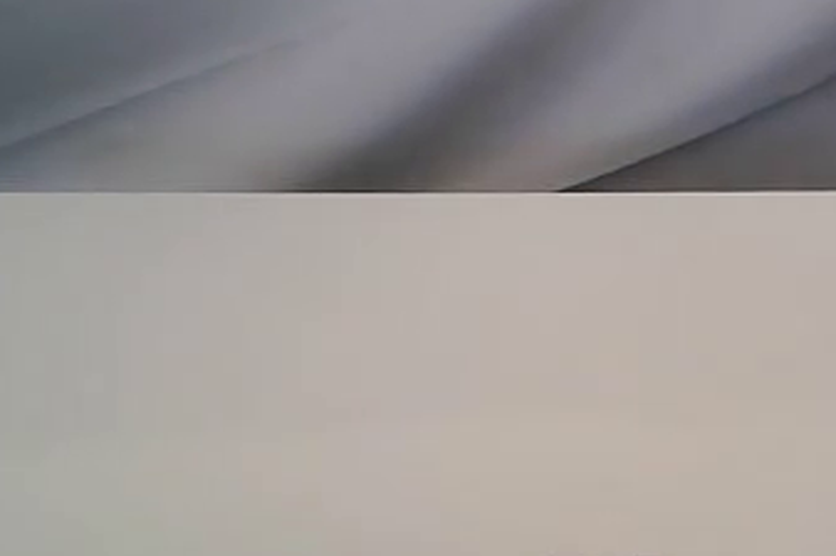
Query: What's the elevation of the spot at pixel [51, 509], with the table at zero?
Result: 0 mm
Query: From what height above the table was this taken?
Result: 275 mm
